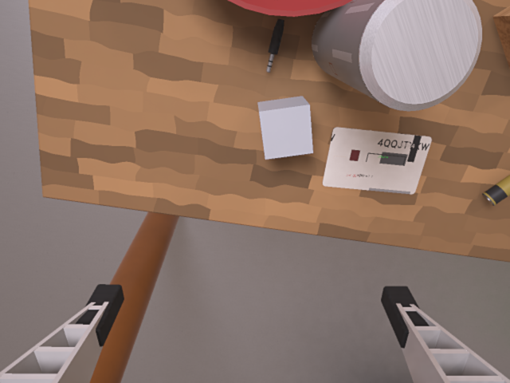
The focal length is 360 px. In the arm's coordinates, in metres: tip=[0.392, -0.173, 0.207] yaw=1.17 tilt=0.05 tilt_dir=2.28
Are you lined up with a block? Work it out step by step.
Block: pixel (285, 127)
Where the gripper would land: (249, 148)
Error right in the picture ≈ 0.027 m
Error up in the picture ≈ 0.027 m
Picture right, in the arm's axes = (cos(yaw), sin(yaw)) = (cos(1.17), sin(1.17)) = (0.390, 0.921)
Picture up, in the arm's axes = (-sin(yaw), cos(yaw)) = (-0.921, 0.390)
Move = error right × picture right + error up × picture up = 0.027 × (0.390, 0.921) + 0.027 × (-0.921, 0.390) = (-0.014, 0.035) m
Target = tip + move = (0.392, -0.173) + (-0.014, 0.035) = (0.378, -0.138) m
Length of the move = √((-0.014)² + 0.035²) = 0.038 m
Lined up (within 0.02 m)? 0.038 ≥ 0.02, so no
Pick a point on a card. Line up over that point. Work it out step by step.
Card: pixel (375, 160)
Where the gripper would land: (249, 148)
Error right in the picture ≈ 0.110 m
Error up in the picture ≈ -0.012 m
Picture right, in the arm's axes = (cos(yaw), sin(yaw)) = (cos(1.17), sin(1.17)) = (0.390, 0.921)
Picture up, in the arm's axes = (-sin(yaw), cos(yaw)) = (-0.921, 0.390)
Move = error right × picture right + error up × picture up = 0.110 × (0.390, 0.921) + (-0.012) × (-0.921, 0.390) = (0.054, 0.097) m
Target = tip + move = (0.392, -0.173) + (0.054, 0.097) = (0.446, -0.076) m
Length of the move = √(0.054² + 0.097²) = 0.111 m
Lined up already (within 0.02 m)? 0.111 ≥ 0.02, so no
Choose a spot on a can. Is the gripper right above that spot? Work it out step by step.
Can: pixel (400, 49)
Where the gripper would land: (249, 148)
Error right in the picture ≈ 0.064 m
Error up in the picture ≈ 0.086 m
Picture right, in the arm's axes = (cos(yaw), sin(yaw)) = (cos(1.17), sin(1.17)) = (0.390, 0.921)
Picture up, in the arm's axes = (-sin(yaw), cos(yaw)) = (-0.921, 0.390)
Move = error right × picture right + error up × picture up = 0.064 × (0.390, 0.921) + 0.086 × (-0.921, 0.390) = (-0.054, 0.092) m
Target = tip + move = (0.392, -0.173) + (-0.054, 0.092) = (0.338, -0.081) m
Length of the move = √((-0.054)² + 0.092²) = 0.107 m
Lined up (within 0.02 m)? 0.107 ≥ 0.02, so no
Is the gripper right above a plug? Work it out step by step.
Plug: pixel (275, 42)
Where the gripper would land: (249, 148)
Error right in the picture ≈ 0.020 m
Error up in the picture ≈ 0.083 m
Picture right, in the arm's axes = (cos(yaw), sin(yaw)) = (cos(1.17), sin(1.17)) = (0.390, 0.921)
Picture up, in the arm's axes = (-sin(yaw), cos(yaw)) = (-0.921, 0.390)
Move = error right × picture right + error up × picture up = 0.020 × (0.390, 0.921) + 0.083 × (-0.921, 0.390) = (-0.069, 0.051) m
Target = tip + move = (0.392, -0.173) + (-0.069, 0.051) = (0.323, -0.122) m
Length of the move = √((-0.069)² + 0.051²) = 0.086 m
Lined up (within 0.02 m)? 0.086 ≥ 0.02, so no
